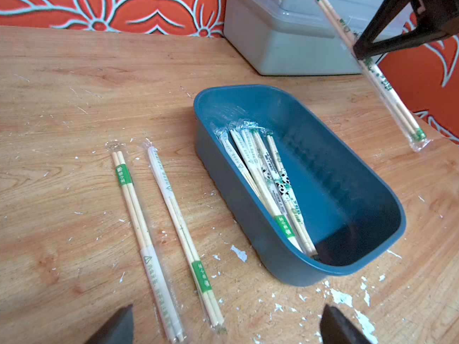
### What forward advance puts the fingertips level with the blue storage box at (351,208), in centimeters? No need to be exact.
About 19cm.

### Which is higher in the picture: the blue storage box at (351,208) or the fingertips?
The blue storage box at (351,208).

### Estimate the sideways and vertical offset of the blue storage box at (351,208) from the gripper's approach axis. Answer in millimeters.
160mm right, 70mm down.

